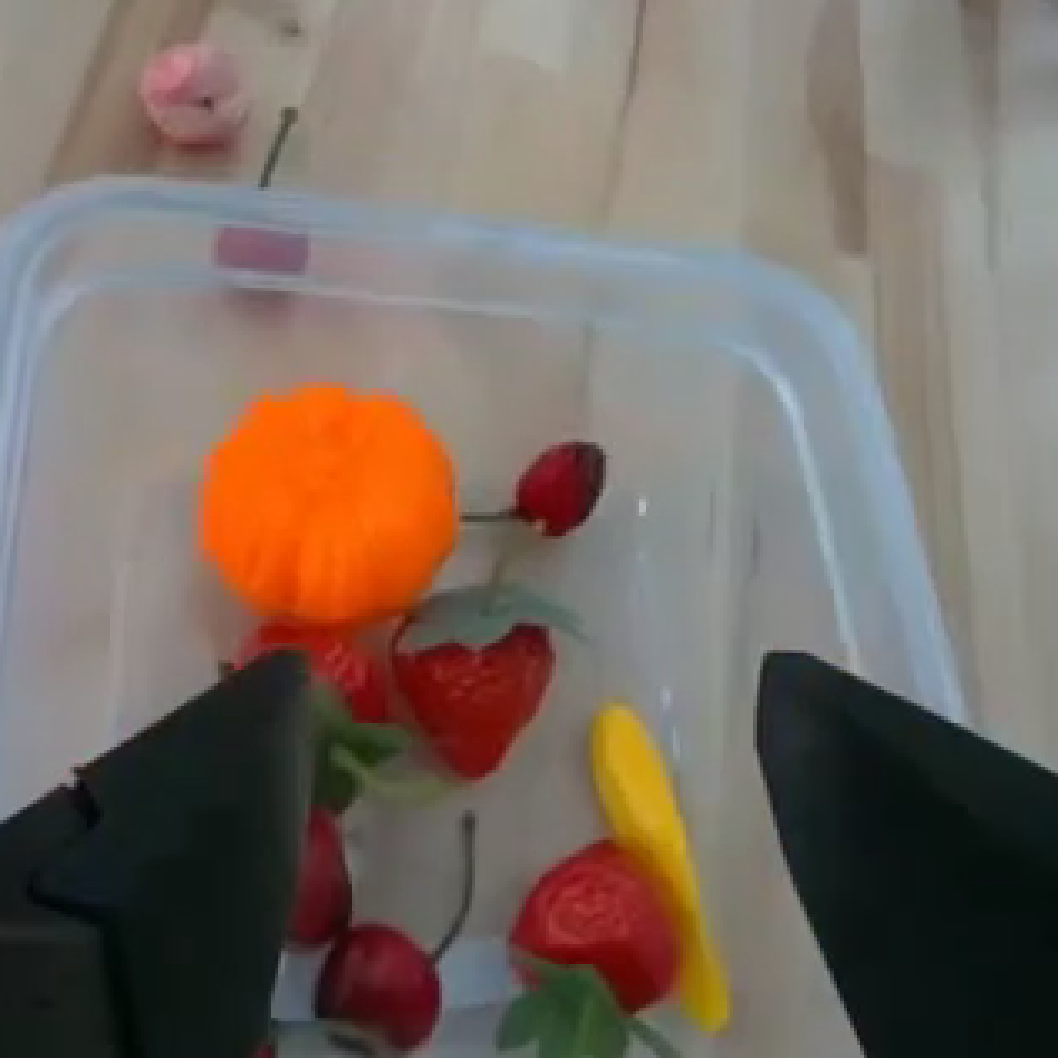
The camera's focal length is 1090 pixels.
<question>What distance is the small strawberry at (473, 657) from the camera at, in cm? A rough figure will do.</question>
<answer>Roughly 21 centimeters.</answer>
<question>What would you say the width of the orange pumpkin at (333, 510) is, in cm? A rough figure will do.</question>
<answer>My estimate is 5 centimeters.</answer>
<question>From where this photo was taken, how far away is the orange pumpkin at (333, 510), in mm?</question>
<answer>Roughly 204 millimeters from the viewpoint.</answer>
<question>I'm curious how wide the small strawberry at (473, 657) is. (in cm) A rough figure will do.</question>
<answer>Something like 3 centimeters.</answer>
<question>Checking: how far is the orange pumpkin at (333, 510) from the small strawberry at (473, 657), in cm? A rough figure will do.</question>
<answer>Estimated: 4 centimeters.</answer>
